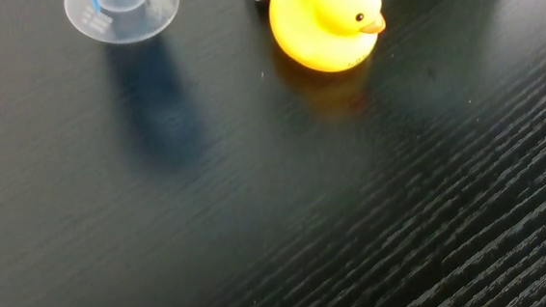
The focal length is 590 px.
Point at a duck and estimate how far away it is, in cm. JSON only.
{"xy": [324, 12], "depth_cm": 23.5}
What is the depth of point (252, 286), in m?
0.21
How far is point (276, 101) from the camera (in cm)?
25.1
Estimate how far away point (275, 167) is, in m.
0.24
